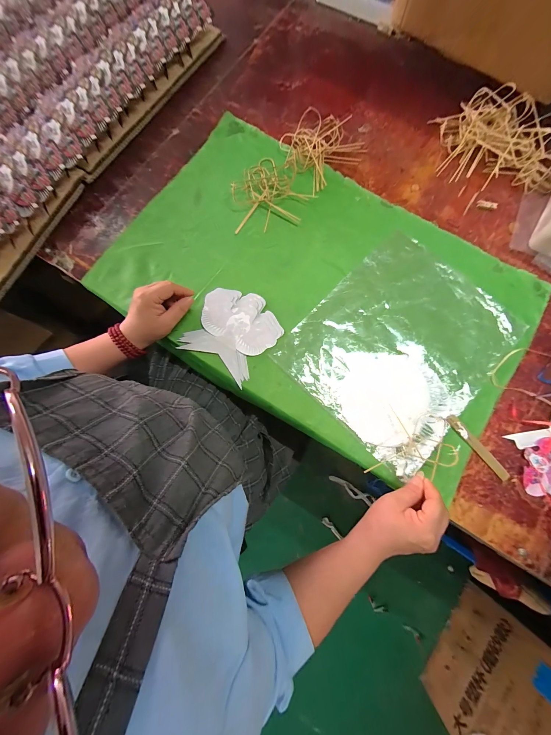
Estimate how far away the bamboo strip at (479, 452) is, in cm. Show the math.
Edges: (448, 416), (508, 479)
Physical span ≈ 13.5 cm
Apparent span = √((508 - 448)² + (479 - 416)²) = 87 px
Focal length ≈ 250 px
Distance = focal length · physical span / apparent span = 250 · 13.5 / 87 = 38.8 cm
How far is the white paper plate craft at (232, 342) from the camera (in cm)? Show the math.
Edges: (178, 348), (283, 330)
Physical span ≈ 17.7 cm
Apparent span = √((283 - 178)² + (348 - 330)²) = 107 px
Distance = focal length · physical span / apparent span = 250 · 17.7 / 107 = 41.4 cm
